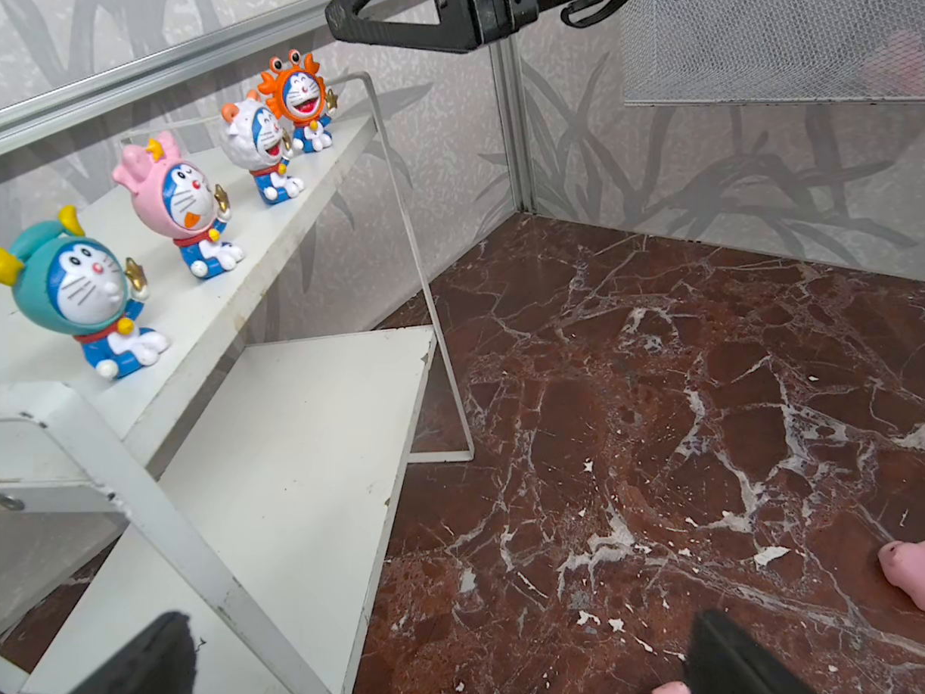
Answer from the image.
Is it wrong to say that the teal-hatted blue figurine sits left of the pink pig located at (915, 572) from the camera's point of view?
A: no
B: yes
A
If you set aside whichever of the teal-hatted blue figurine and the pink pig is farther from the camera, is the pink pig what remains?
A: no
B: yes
A
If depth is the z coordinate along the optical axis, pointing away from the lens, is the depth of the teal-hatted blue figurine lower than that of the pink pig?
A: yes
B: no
A
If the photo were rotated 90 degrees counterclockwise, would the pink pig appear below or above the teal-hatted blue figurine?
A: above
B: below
A
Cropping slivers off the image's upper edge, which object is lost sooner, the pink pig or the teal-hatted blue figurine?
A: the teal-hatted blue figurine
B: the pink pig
A
